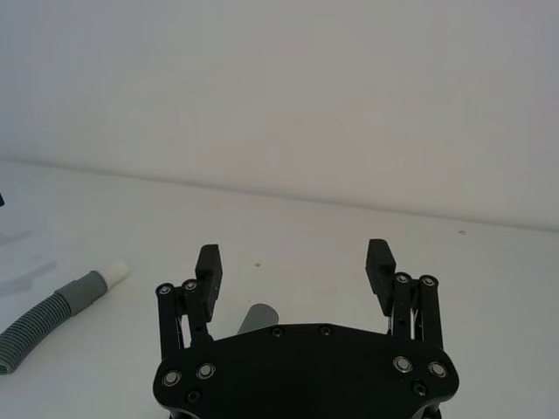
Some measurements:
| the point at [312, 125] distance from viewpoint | 17 in. |
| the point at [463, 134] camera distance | 15 in. |
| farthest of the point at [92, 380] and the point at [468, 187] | The point at [468, 187]. |
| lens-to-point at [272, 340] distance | 4 in. |
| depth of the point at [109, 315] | 12 in. |
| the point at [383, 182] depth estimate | 18 in. |
